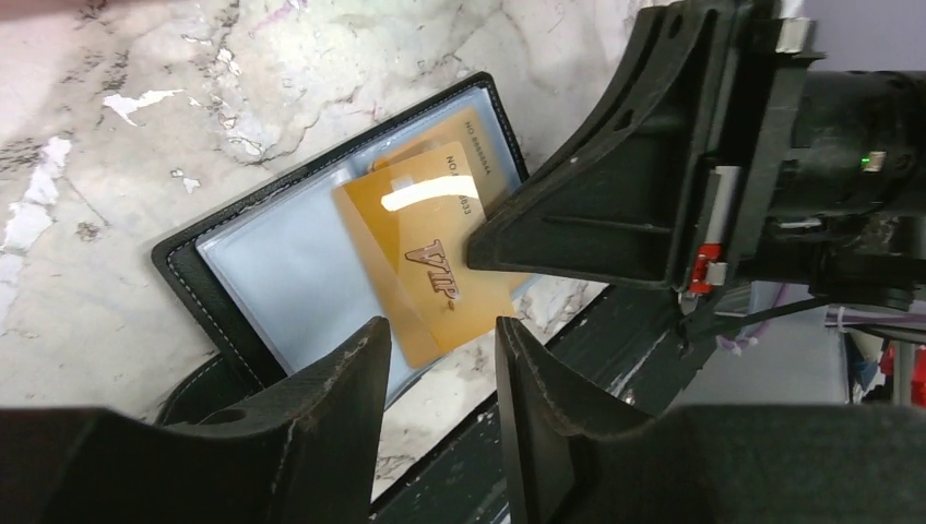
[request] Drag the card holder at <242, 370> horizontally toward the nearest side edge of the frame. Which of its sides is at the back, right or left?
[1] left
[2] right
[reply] [2]
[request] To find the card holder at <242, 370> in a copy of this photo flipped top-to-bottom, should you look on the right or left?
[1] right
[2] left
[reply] [2]
